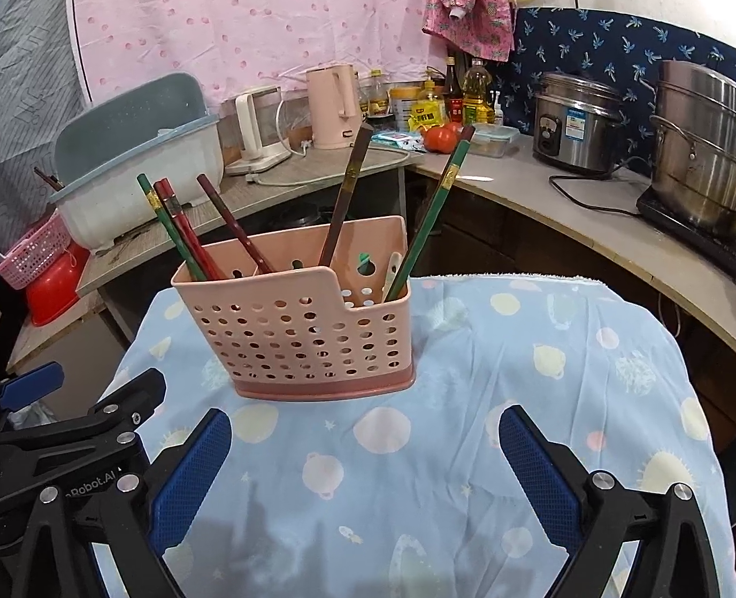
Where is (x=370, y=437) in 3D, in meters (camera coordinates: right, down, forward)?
(0.002, 0.117, 0.266)

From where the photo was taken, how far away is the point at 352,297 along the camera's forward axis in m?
0.31

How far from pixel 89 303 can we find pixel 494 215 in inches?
38.38

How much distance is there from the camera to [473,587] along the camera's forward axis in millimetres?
156

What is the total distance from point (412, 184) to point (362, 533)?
2.889 feet

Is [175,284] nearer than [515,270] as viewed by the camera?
Yes

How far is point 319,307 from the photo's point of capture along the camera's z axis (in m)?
0.24

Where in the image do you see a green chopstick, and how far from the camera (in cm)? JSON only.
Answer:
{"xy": [433, 217], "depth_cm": 23.8}

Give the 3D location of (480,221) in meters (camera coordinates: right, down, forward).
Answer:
(0.289, -0.204, 0.810)

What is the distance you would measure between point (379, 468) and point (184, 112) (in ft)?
2.85

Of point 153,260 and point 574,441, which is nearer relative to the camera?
point 574,441

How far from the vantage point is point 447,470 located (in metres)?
0.23

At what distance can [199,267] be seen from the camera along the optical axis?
264mm

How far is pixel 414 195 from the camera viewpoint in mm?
929

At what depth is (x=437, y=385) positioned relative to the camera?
30.1cm

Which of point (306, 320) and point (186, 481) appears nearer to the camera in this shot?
point (186, 481)

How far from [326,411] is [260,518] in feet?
0.38

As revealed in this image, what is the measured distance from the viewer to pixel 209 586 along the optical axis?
16.3cm
